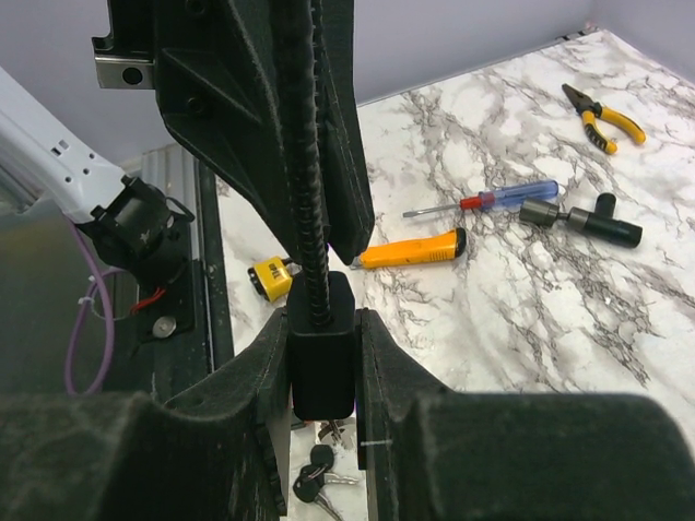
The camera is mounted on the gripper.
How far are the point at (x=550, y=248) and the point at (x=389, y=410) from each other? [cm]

48.3 cm.

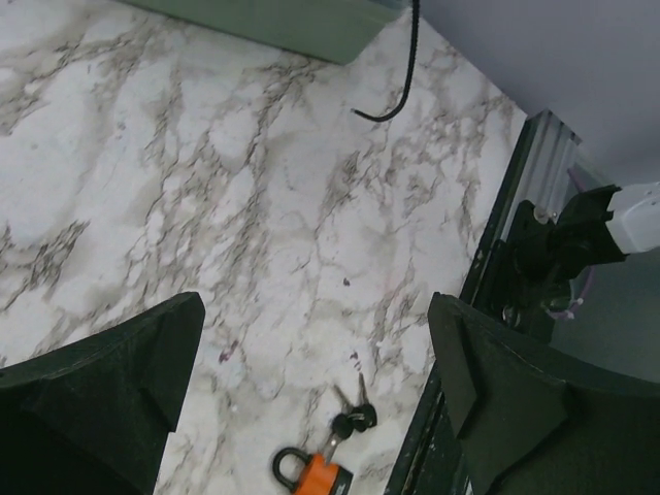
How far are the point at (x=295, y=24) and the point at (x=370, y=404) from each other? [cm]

42.2 cm.

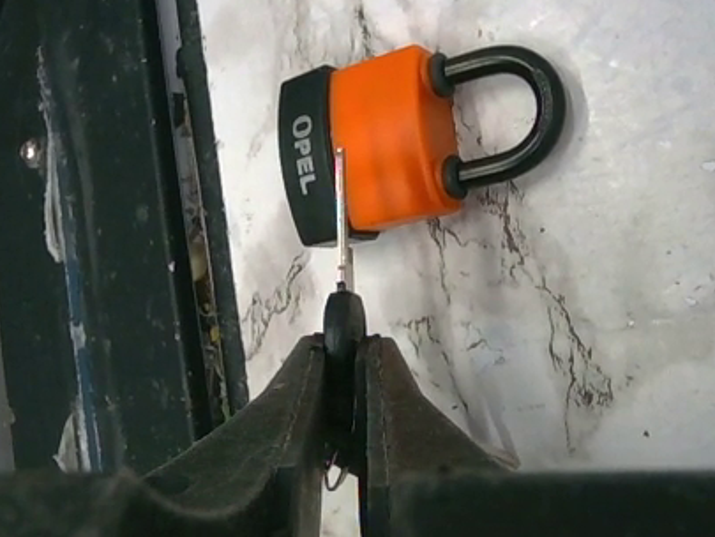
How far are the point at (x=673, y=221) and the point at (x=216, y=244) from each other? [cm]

15.7 cm.

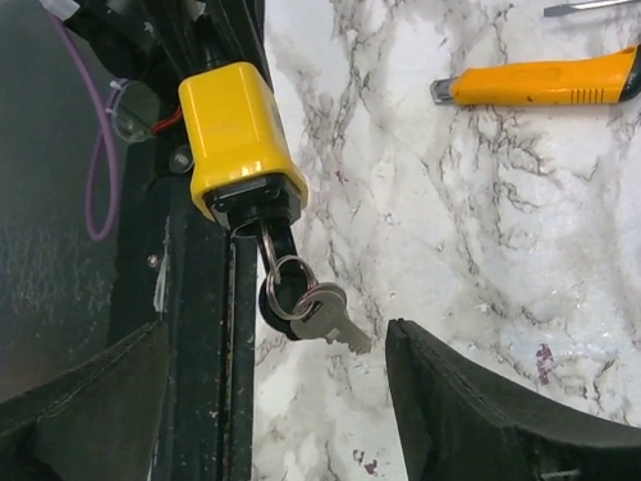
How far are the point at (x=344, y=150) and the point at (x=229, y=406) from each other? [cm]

22.8 cm.

